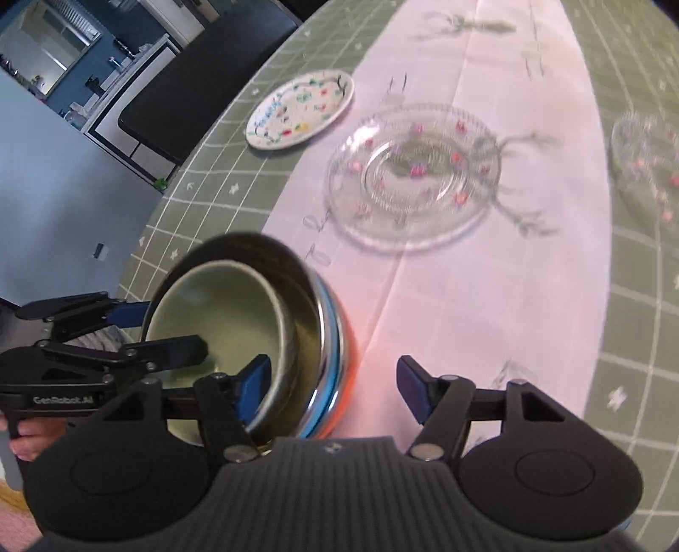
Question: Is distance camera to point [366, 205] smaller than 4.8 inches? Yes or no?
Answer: no

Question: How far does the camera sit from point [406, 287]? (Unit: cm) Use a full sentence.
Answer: Point [406, 287] is at a depth of 22 centimeters.

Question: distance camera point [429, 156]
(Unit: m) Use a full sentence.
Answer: The range from the camera to point [429, 156] is 0.25 meters.

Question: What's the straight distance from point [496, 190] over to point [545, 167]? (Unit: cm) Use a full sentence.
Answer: Point [545, 167] lies at a distance from point [496, 190] of about 5 centimeters.

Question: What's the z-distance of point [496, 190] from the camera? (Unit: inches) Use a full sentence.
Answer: Along the camera's viewing axis, point [496, 190] is 9 inches out.

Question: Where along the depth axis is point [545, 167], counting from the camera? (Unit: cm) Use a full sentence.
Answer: The range from the camera to point [545, 167] is 21 centimeters.

